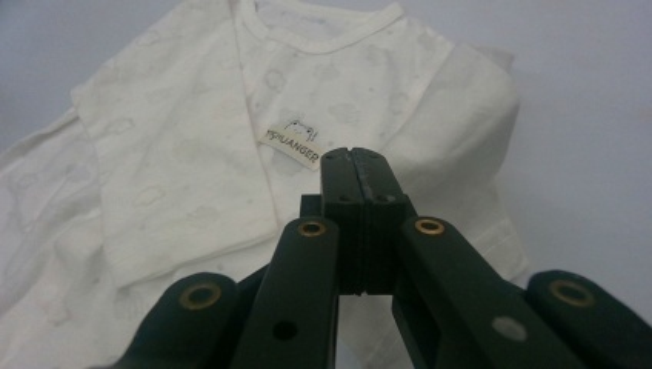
<question>I want to know how far the label at column 292, row 142 is from the point at column 337, row 76.
a. 26 millimetres
b. 53 millimetres
c. 13 millimetres
d. 107 millimetres</question>
<answer>b</answer>
<question>Give me the depth of the point at column 136, row 85.
a. 432 millimetres
b. 809 millimetres
c. 231 millimetres</question>
<answer>c</answer>
<question>Please compare the point at column 153, row 171 and the point at column 308, row 200 and say which is nearer to the camera.
a. the point at column 153, row 171
b. the point at column 308, row 200</question>
<answer>b</answer>
